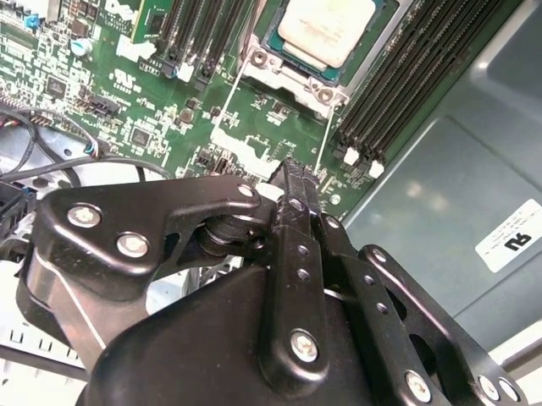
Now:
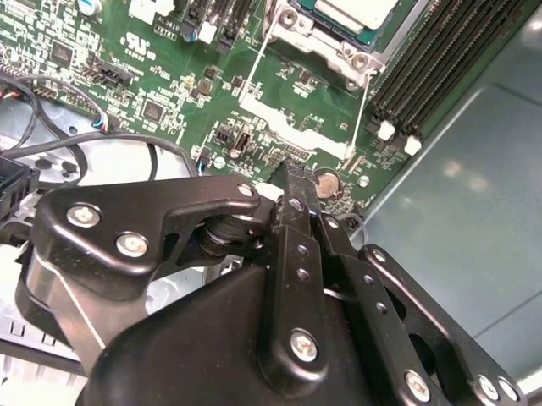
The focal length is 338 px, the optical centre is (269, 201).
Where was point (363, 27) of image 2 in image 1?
[327, 65]
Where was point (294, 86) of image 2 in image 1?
[267, 115]
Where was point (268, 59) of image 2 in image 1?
[243, 92]
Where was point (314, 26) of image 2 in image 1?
[283, 64]
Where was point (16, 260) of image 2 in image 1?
[15, 275]
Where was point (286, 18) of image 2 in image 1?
[257, 58]
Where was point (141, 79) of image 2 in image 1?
[128, 109]
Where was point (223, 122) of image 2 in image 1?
[205, 146]
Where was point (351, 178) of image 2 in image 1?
[324, 197]
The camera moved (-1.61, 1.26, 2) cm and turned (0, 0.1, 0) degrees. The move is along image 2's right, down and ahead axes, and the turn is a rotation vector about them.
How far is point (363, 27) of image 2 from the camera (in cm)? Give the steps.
In image 1: (327, 65)
Lens distortion: small
Without the rotation = (327, 65) rotated by (0, -0.1, 0) degrees = (326, 65)
Shift in y = 65 - 27 = 38 px
Pixels from centre = 65 - 201 = -136 px
Depth = (focal length · move down - pixels from centre · move ahead) / shift = (338 · 1.26 - (-136) · 2) / 38 = (425.88 - (-272)) / 38 = 697.88 / 38 = 18.4 cm
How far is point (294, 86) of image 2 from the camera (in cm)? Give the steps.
In image 1: (267, 115)
Lens distortion: small
Without the rotation = (267, 115) rotated by (0, -0.1, 0) degrees = (266, 115)
Shift in y = 115 - 86 = 29 px
Pixels from centre = 115 - 201 = -86 px
Depth = (focal length · move down - pixels from centre · move ahead) / shift = (338 · 1.26 - (-86) · 2) / 29 = (425.88 - (-172)) / 29 = 597.88 / 29 = 20.6 cm
